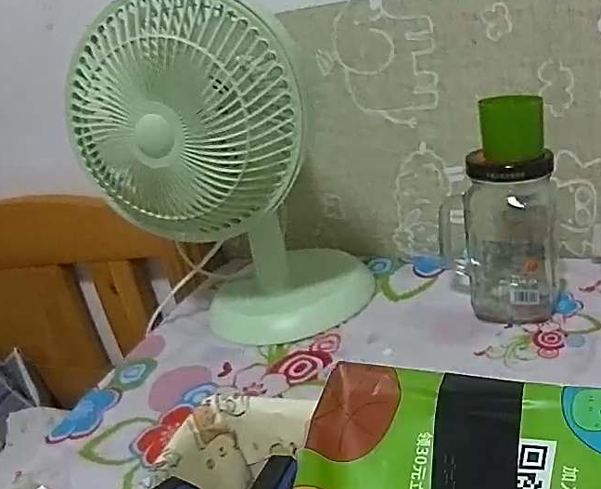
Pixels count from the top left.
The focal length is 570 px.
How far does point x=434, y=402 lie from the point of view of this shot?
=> 111 mm
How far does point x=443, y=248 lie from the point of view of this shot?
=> 615 mm
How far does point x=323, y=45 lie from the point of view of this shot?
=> 585 mm
